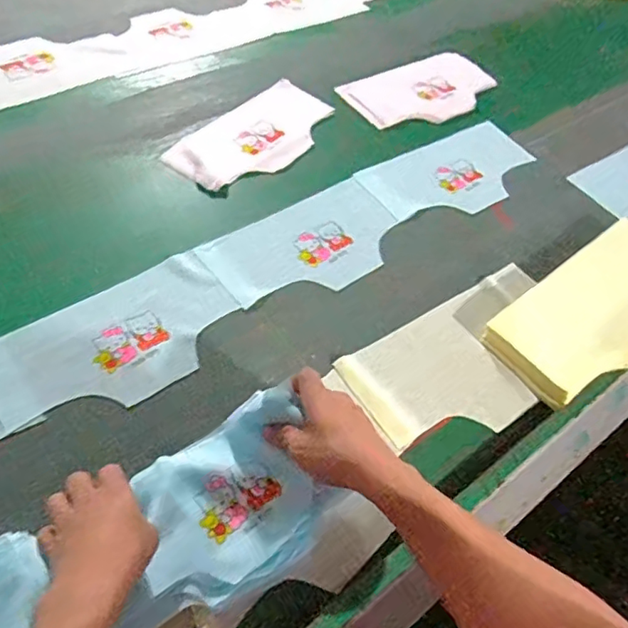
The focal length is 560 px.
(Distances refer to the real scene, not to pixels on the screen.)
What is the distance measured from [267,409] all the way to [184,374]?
0.466ft

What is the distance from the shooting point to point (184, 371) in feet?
2.054

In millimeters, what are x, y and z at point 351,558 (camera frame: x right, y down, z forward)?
(35, 232, 533)

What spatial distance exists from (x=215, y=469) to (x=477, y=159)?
62.7 centimetres

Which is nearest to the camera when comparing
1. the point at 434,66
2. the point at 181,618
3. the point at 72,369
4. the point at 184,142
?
the point at 181,618

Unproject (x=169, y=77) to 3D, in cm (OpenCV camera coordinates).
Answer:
(-24.6, -40.3, 96.0)

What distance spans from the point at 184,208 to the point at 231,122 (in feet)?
0.585

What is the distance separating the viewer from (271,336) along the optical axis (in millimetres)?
668

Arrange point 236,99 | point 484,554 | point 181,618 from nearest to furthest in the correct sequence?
point 484,554 → point 181,618 → point 236,99

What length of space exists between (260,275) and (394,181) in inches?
10.28

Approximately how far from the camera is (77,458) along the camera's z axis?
21.85 inches

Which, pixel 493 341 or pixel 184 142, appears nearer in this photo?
pixel 493 341

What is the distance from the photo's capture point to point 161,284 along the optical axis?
690mm

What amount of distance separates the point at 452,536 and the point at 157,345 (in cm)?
37.8

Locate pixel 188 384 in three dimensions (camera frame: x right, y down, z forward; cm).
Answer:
(-13.8, 7.7, 61.8)

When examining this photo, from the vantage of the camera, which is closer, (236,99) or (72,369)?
(72,369)

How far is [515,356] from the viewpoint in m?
0.664

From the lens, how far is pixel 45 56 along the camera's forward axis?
92.7 centimetres

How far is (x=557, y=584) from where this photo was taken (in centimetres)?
40.6

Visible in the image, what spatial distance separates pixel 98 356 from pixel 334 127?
0.526 m

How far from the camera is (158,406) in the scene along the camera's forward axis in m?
0.599

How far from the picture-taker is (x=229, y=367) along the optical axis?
635mm

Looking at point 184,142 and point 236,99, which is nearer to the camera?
point 184,142
